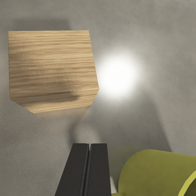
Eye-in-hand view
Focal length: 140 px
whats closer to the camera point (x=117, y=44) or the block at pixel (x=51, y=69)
It looks like the block at pixel (x=51, y=69) is nearer.
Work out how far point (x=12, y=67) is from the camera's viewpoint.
Close to 0.11 meters.
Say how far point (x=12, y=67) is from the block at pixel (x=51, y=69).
0.03 meters
